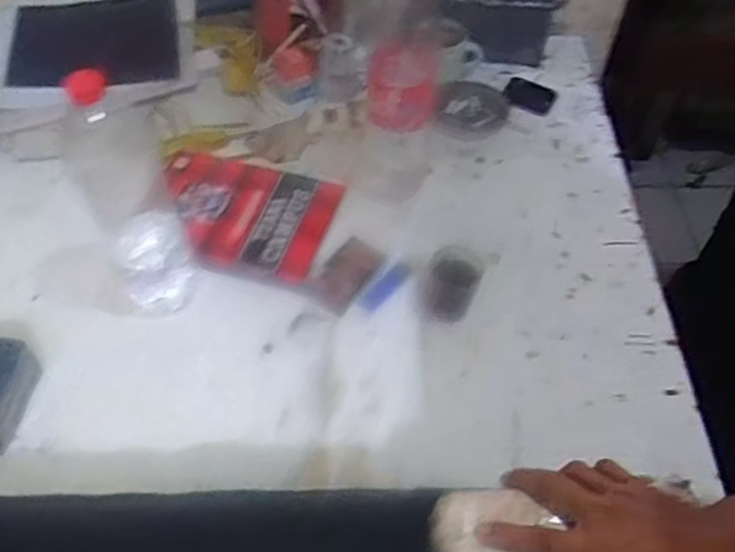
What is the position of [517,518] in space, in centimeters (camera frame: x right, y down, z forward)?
(12.0, 19.3, 55.2)

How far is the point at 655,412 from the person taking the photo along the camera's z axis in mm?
756

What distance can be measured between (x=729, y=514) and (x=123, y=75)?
1.053 m

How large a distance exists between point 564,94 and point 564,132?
0.224 feet

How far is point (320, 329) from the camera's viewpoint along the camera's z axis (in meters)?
0.813

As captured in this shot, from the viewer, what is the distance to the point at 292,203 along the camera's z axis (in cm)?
92.0

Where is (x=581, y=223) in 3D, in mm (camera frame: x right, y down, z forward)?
(278, -68, 898)

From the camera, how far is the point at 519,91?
1035mm

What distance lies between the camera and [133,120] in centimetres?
98.8

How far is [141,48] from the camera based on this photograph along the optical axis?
3.569 feet

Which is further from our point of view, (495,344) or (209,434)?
(495,344)

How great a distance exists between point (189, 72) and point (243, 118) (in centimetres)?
10.0

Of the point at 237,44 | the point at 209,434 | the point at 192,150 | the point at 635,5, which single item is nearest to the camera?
the point at 209,434

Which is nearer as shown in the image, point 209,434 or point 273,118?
point 209,434

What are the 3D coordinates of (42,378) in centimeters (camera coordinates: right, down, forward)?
(-37.1, 11.7, 78.9)

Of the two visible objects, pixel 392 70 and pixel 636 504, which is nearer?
pixel 636 504

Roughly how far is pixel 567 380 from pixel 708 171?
56.14 inches

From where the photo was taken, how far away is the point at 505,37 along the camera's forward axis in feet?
3.407

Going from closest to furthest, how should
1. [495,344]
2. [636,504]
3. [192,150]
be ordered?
[636,504] < [495,344] < [192,150]

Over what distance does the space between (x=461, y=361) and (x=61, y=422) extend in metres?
0.446

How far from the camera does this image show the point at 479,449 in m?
0.753

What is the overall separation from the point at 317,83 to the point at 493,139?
290 millimetres

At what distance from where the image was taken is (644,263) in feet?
2.821
